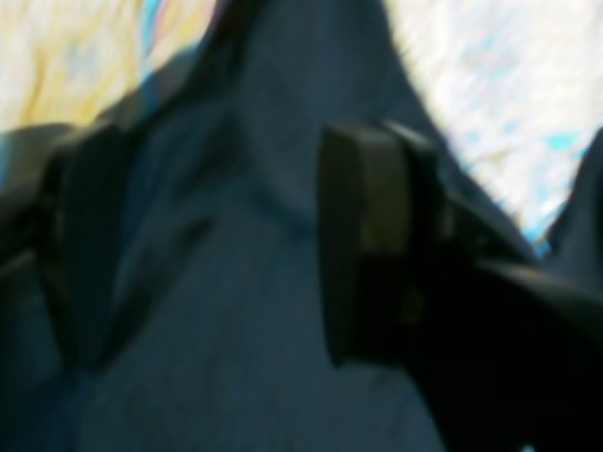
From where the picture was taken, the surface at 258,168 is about 19 centimeters away.
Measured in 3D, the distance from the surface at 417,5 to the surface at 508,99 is 10 centimeters.
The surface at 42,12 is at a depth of 15 centimeters.
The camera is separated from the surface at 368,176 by 9 centimeters.
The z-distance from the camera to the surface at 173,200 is 17 centimeters.
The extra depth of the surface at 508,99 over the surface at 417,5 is 7 centimeters.
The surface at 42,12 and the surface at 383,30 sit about 14 centimeters from each other.
